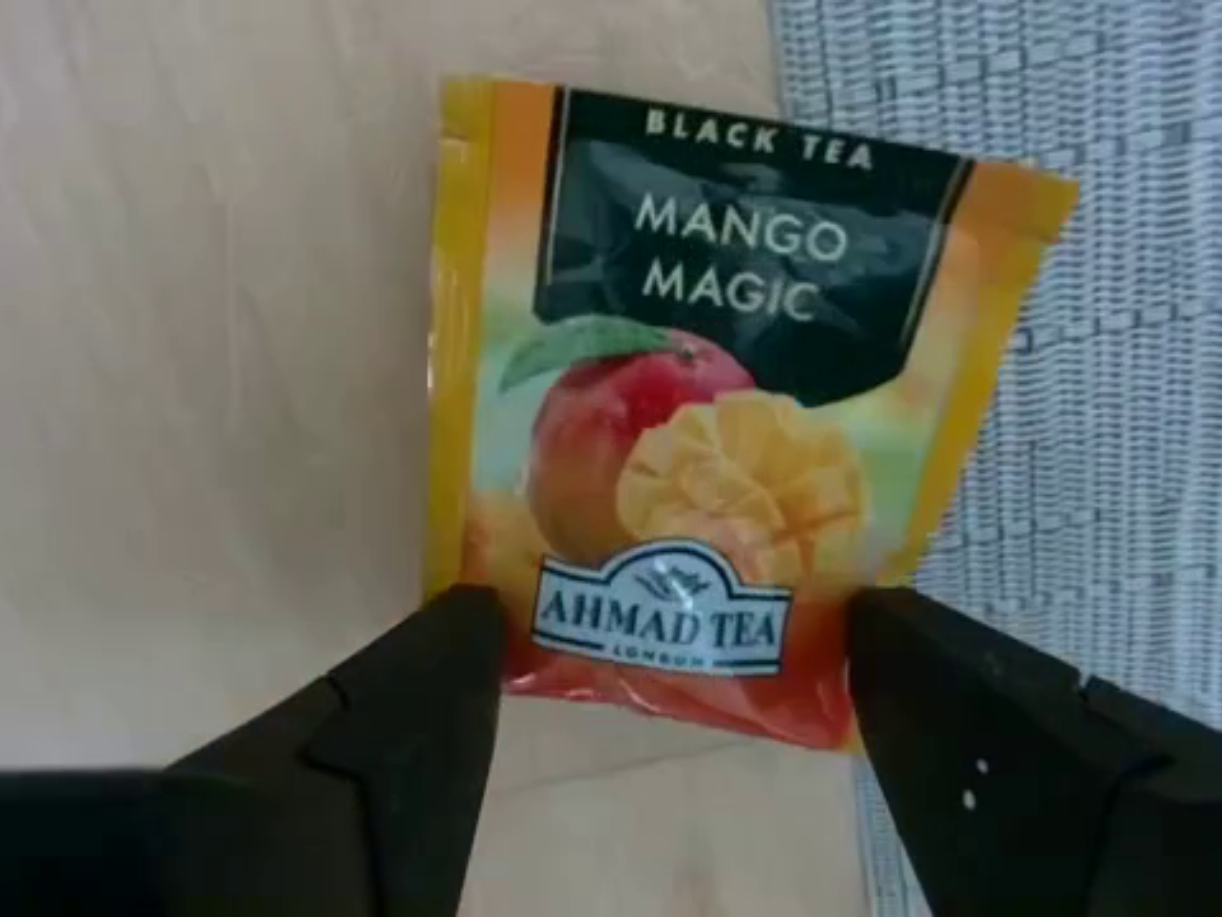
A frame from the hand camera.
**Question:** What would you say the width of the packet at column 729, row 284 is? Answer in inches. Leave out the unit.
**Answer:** 2.4

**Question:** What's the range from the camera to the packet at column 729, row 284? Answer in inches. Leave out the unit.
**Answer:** 3.5

